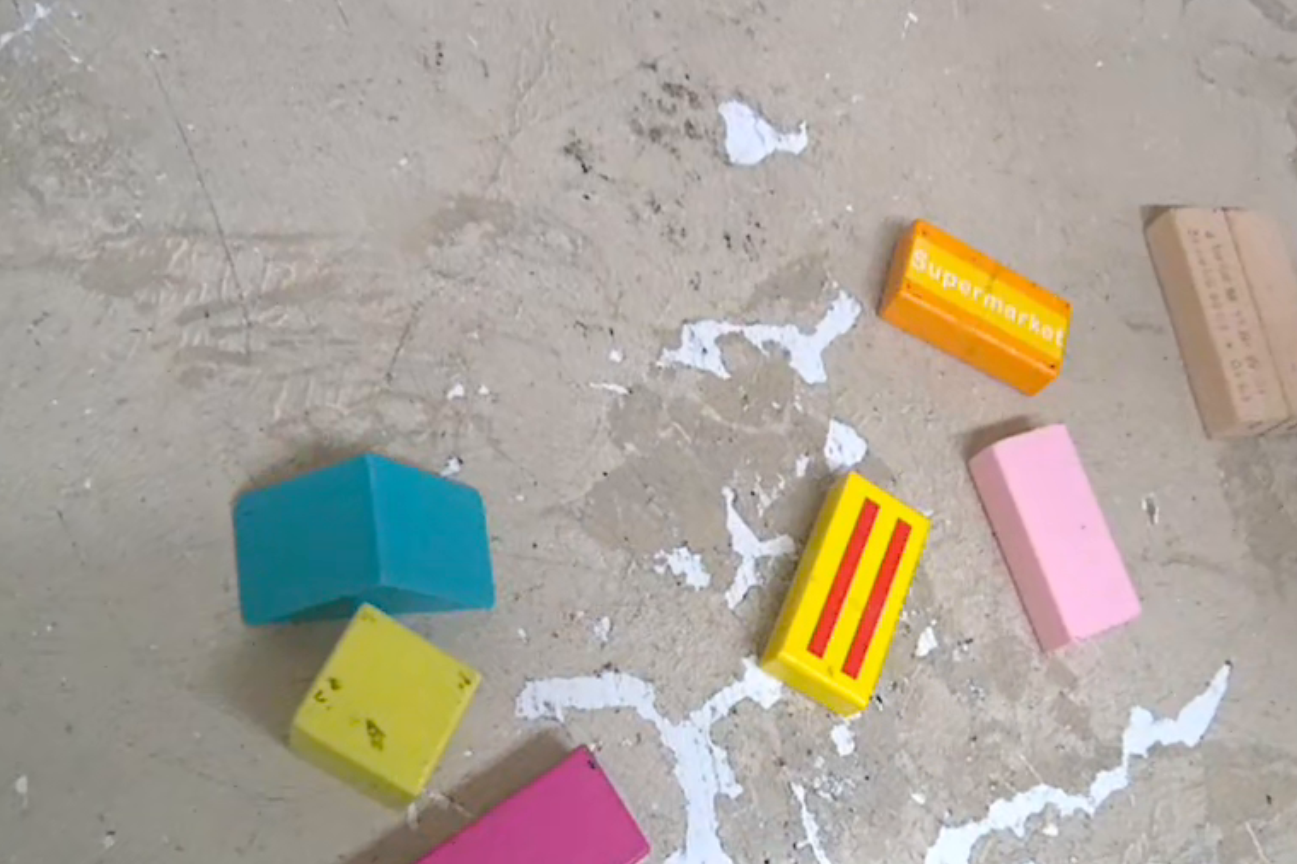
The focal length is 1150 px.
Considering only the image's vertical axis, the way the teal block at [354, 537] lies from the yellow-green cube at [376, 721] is up.
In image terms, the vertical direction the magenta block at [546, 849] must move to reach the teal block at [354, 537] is up.
